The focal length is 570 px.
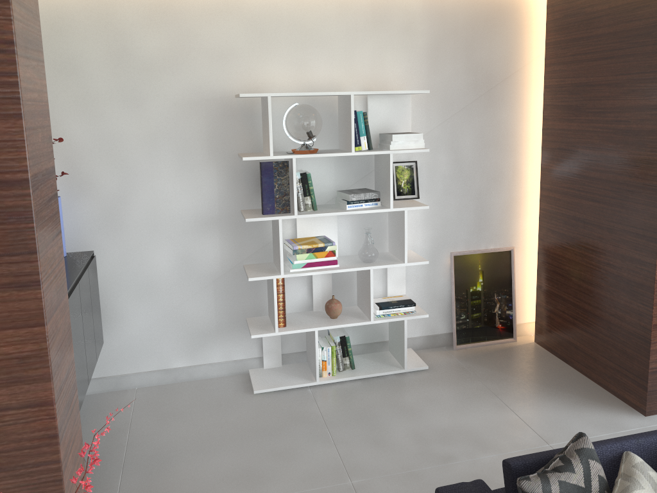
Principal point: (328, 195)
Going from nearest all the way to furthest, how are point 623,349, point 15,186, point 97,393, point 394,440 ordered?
point 15,186 < point 394,440 < point 623,349 < point 97,393

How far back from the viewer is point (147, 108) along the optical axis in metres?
3.37

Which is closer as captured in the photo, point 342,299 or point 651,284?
point 651,284

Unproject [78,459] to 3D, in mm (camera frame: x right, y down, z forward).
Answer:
(-301, 317, 682)

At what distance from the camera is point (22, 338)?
57 centimetres

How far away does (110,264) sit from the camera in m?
3.45

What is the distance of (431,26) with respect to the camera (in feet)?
12.2

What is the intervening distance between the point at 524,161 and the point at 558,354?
1.35m

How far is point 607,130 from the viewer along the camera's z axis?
329 cm

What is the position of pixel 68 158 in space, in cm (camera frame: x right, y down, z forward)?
(-151, -22, 330)

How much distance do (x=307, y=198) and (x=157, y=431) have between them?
155 cm

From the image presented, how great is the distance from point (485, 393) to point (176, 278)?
203 centimetres

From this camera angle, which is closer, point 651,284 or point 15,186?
point 15,186

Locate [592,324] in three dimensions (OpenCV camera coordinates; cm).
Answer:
(164, 80, 352)

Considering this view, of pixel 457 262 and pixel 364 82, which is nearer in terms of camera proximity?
pixel 364 82

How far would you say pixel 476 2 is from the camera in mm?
3766

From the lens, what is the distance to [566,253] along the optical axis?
371 centimetres

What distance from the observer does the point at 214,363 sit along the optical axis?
3.70 m

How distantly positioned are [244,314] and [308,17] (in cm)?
194

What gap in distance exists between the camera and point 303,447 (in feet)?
9.63

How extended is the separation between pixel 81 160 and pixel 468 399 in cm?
268

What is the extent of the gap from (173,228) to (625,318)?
272 cm

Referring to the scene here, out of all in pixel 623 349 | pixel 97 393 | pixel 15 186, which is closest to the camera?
pixel 15 186
